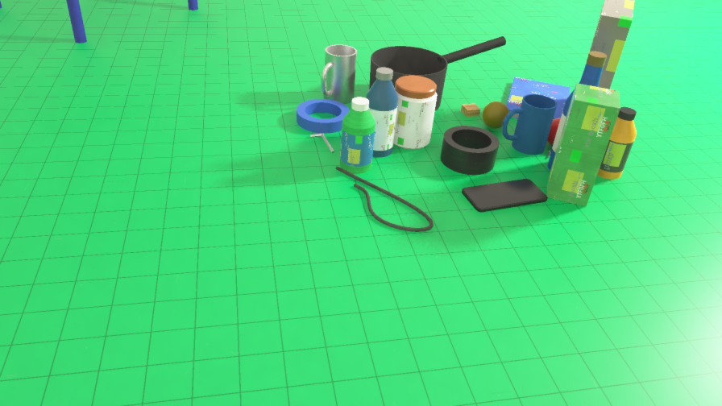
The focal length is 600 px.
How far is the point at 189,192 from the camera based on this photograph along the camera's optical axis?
1010 millimetres

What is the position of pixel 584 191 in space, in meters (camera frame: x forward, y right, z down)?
(1.041, 0.389, -0.020)

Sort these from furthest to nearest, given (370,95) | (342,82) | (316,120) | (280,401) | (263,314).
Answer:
(342,82) → (316,120) → (370,95) → (263,314) → (280,401)

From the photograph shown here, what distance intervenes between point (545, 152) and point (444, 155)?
22.7cm

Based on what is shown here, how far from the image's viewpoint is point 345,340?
0.766 meters

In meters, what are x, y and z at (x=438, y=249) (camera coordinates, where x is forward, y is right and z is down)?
(0.931, 0.121, 0.072)

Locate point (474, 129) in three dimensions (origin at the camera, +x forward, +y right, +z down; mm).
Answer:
(1167, 221, -144)

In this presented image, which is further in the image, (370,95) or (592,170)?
(370,95)

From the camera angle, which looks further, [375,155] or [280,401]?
[375,155]

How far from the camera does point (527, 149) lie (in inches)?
46.91

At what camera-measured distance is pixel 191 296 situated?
2.665ft

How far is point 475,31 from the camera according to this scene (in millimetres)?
1791

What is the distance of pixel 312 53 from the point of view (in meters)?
1.561

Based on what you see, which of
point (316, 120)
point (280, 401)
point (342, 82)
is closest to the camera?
point (280, 401)

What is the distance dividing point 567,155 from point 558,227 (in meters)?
0.124

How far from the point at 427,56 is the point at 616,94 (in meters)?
0.498

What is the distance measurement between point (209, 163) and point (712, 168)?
98.9 cm

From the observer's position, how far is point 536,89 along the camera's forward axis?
1.425 metres

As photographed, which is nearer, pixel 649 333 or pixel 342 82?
pixel 649 333

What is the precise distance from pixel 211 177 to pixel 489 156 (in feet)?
1.658

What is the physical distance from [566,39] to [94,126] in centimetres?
133.9

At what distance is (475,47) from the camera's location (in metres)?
1.368

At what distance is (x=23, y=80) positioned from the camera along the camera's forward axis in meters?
1.320
